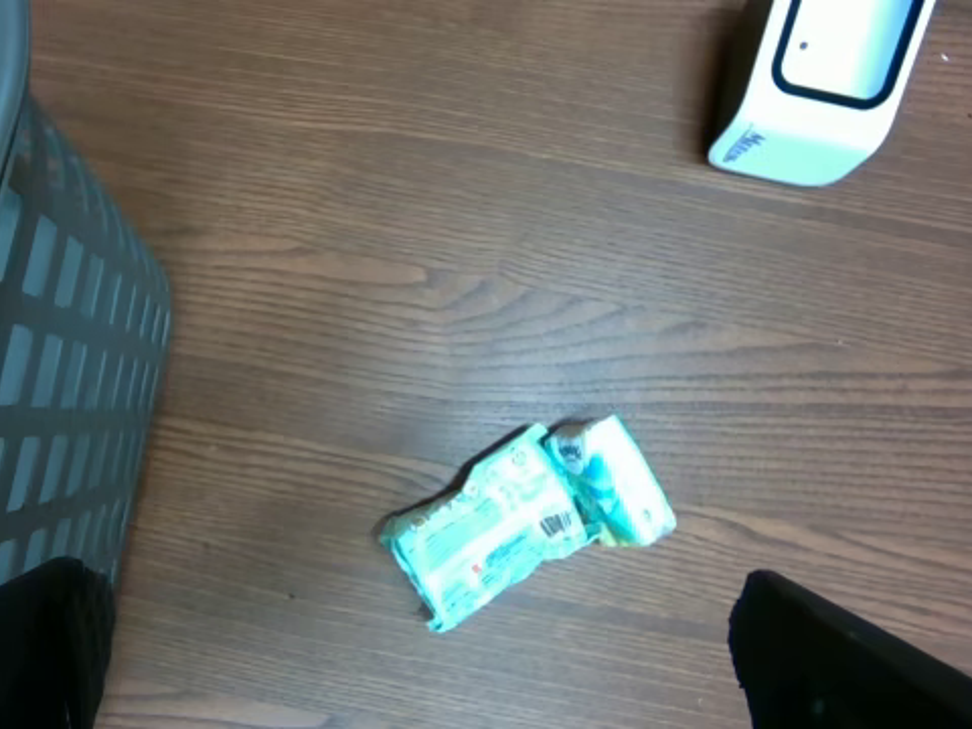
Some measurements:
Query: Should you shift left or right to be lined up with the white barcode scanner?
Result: right
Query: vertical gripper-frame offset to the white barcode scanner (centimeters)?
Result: up: 6.1 centimetres
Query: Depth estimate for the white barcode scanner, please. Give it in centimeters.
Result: about 37.7 centimetres
